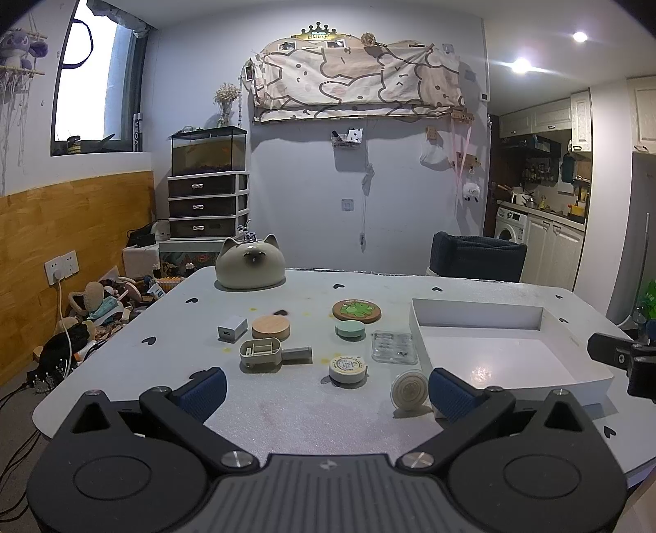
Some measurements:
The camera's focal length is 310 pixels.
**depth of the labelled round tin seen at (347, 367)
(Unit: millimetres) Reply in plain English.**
The distance between the lens and the labelled round tin seen at (347, 367) is 420 millimetres.

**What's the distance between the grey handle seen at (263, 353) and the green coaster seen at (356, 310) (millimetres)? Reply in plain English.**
Straight-line distance, the grey handle seen at (263, 353) to the green coaster seen at (356, 310): 234 millimetres.

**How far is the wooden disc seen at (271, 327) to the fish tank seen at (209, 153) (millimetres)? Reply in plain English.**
Straight-line distance, the wooden disc seen at (271, 327) to the fish tank seen at (209, 153): 981 millimetres.

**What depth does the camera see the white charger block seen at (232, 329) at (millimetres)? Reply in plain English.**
From the viewpoint of this photo, the white charger block seen at (232, 329) is 499 millimetres away.

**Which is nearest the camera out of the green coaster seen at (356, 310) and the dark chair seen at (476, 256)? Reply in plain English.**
Weighing the green coaster seen at (356, 310) against the dark chair seen at (476, 256) for camera distance, the nearer is the green coaster.

